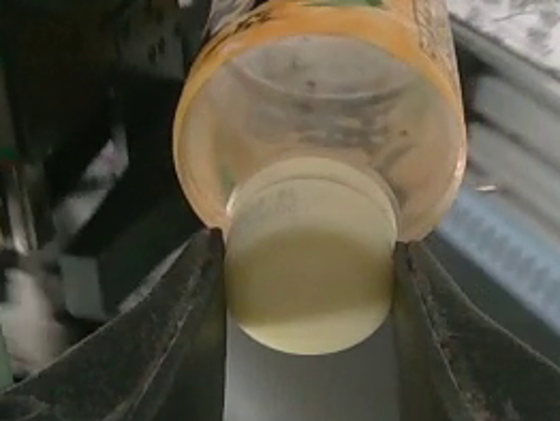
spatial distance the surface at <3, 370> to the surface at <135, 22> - 11.3 cm.
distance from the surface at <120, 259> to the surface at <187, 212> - 2.4 cm.
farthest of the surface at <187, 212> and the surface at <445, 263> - The surface at <445, 263>.
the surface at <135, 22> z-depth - 23.9 cm.
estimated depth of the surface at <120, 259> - 21.7 cm.
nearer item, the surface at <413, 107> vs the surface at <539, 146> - The surface at <413, 107>.
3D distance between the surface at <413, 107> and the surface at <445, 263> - 38.7 cm.
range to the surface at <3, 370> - 16.4 cm.
